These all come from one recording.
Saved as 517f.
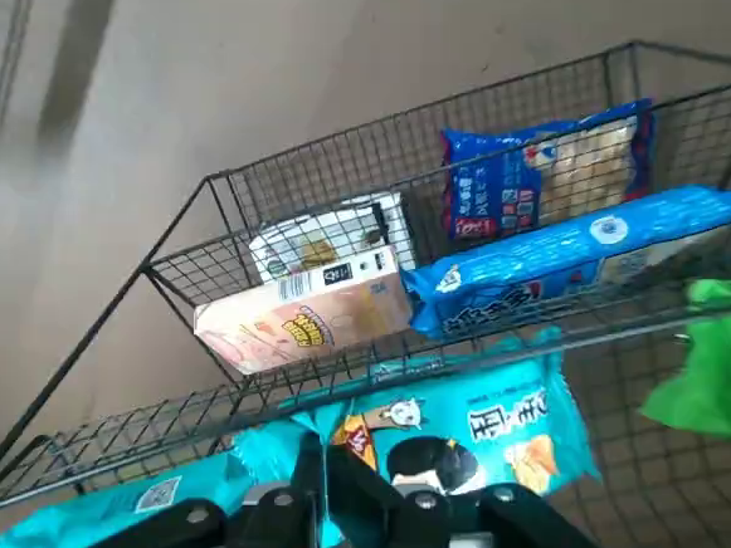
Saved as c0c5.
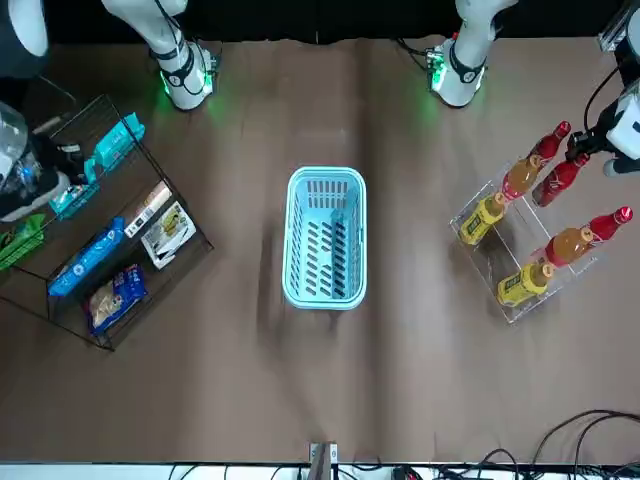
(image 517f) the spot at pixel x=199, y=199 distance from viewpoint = 52.8 cm.
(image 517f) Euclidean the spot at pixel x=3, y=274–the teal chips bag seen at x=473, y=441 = 62.3 cm.
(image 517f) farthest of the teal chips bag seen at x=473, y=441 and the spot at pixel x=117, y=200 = The spot at pixel x=117, y=200.
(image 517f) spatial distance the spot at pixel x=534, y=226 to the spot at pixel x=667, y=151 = 15.8 cm.
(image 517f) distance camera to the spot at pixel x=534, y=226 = 46.6 cm.
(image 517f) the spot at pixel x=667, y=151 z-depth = 48.2 cm.
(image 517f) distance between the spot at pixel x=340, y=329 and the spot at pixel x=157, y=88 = 33.0 cm.
